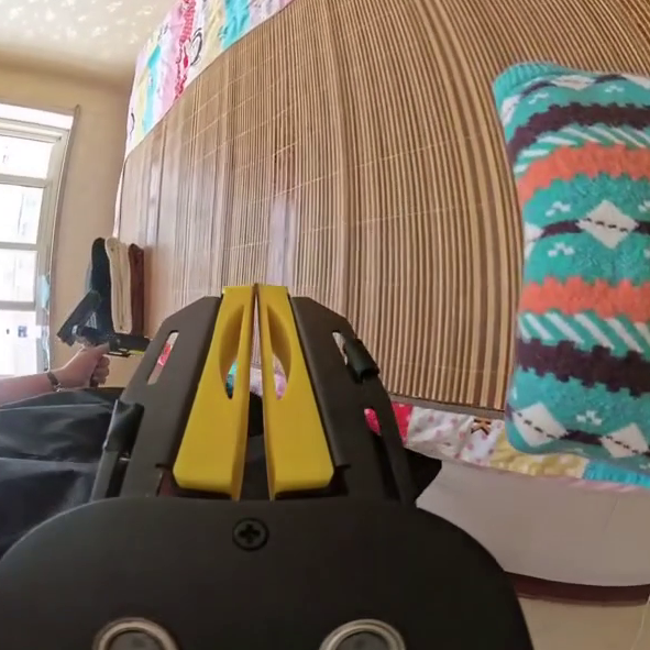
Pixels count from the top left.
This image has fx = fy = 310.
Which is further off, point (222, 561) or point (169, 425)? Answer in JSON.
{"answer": "point (169, 425)"}

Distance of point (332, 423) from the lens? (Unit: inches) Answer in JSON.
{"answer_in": 3.0}

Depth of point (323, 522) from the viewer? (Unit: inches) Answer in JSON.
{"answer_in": 2.0}

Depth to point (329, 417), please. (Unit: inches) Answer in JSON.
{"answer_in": 3.0}

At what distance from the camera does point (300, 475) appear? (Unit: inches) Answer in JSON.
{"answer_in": 2.5}

